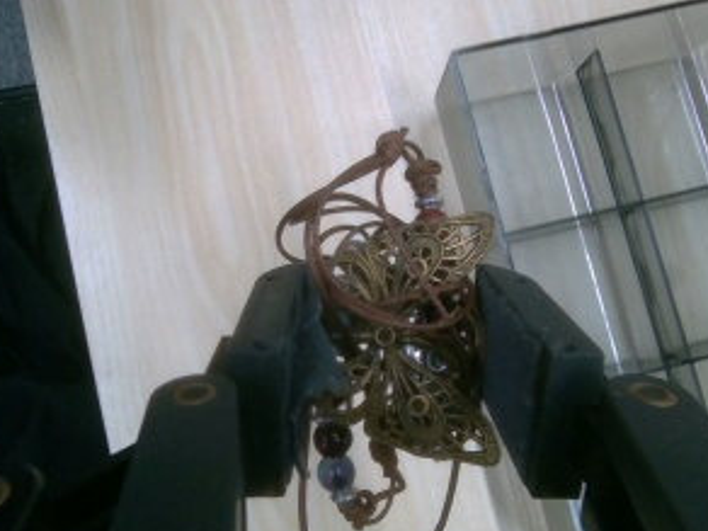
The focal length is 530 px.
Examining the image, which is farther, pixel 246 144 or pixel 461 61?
pixel 246 144

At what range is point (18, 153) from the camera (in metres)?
0.324

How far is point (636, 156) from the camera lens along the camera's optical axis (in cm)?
22.2

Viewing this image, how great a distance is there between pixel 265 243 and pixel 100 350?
7.8cm

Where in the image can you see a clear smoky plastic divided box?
(663, 197)

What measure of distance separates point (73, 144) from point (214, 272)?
0.080 m

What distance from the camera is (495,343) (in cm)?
8.6

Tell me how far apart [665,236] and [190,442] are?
219mm

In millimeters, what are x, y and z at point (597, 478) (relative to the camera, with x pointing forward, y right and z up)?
(68, 31, -27)

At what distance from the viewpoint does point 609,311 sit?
0.701 feet

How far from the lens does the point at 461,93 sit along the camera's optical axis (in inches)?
7.31

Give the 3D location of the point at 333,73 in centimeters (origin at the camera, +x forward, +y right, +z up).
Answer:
(22.0, -0.9, 8.0)

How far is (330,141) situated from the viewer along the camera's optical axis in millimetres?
217

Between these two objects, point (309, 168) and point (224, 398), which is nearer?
point (224, 398)

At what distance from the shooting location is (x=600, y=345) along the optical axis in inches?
8.36

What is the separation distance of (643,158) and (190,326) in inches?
7.81

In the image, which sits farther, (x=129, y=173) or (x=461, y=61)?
(x=129, y=173)

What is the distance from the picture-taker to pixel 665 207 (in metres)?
0.219
